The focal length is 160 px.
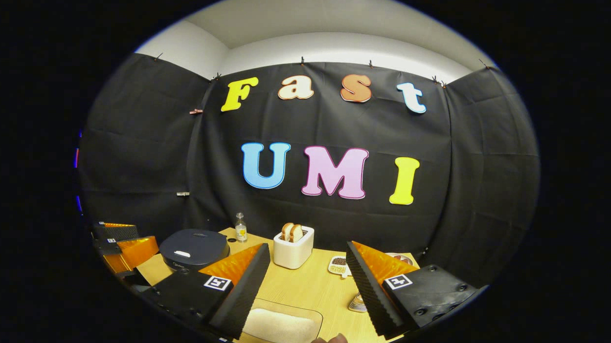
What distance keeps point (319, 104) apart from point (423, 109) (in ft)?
2.381

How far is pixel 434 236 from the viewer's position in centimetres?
69.3

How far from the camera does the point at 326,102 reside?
860mm

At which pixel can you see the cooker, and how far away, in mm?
(194, 247), 342 mm

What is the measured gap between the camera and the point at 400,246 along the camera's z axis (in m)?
0.749

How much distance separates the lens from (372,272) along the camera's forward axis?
0.079 metres

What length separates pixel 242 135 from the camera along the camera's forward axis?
926mm

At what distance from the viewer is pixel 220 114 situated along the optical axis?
96.6cm

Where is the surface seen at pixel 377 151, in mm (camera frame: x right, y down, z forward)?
(402, -131, 810)

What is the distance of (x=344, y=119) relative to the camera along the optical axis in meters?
0.843

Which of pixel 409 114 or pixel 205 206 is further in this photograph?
pixel 205 206

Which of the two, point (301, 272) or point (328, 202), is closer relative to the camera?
point (301, 272)

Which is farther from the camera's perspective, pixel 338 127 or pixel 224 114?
pixel 224 114

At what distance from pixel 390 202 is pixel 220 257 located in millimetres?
855

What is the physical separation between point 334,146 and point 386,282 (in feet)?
2.712

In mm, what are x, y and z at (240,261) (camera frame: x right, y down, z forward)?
(-54, 83, 101)

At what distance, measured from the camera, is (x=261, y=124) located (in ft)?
2.984

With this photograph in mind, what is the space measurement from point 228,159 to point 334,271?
3.057ft
